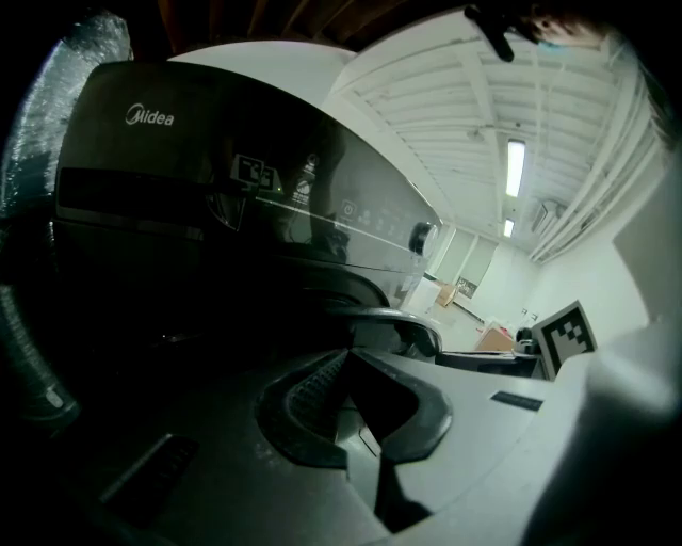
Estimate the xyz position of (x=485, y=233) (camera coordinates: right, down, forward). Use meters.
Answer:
(4.764, -1.313, 4.284)

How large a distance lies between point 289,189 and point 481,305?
586.7 centimetres

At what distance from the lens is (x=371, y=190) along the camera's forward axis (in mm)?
168

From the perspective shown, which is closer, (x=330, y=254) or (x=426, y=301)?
(x=330, y=254)

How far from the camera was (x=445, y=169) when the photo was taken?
2.550m

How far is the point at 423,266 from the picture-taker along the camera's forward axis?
1.138ft

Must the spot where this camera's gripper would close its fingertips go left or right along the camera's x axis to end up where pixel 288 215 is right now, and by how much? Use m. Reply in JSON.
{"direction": "left", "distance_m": 0.054}

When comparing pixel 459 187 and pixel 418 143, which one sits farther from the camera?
pixel 459 187

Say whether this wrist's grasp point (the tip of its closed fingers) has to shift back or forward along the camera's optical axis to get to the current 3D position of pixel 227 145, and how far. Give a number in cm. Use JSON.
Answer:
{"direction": "back", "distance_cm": 3.1}

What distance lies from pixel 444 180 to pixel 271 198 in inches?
166.57

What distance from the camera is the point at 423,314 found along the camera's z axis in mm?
3010

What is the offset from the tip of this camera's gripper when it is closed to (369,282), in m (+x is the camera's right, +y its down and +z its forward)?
(0.030, -0.039, 0.123)

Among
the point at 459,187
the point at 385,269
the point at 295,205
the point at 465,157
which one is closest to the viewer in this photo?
the point at 295,205

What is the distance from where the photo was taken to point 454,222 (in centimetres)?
496.9

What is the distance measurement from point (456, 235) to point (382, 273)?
6176 millimetres

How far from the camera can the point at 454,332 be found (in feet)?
8.767

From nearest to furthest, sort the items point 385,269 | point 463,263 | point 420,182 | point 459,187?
point 385,269, point 459,187, point 420,182, point 463,263

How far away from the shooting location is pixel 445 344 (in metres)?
2.104

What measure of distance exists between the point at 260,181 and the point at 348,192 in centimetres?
8.5

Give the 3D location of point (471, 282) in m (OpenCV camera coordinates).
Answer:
(4.089, 0.320, 4.336)

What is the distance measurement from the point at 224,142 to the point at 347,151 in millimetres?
106

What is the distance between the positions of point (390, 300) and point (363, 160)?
0.789ft

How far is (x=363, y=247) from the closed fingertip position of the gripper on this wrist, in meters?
0.122

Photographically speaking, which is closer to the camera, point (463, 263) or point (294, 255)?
point (294, 255)

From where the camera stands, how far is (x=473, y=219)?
397.7 centimetres

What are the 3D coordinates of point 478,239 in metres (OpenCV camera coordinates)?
(4.439, -1.071, 4.297)

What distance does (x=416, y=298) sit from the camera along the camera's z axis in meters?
3.105
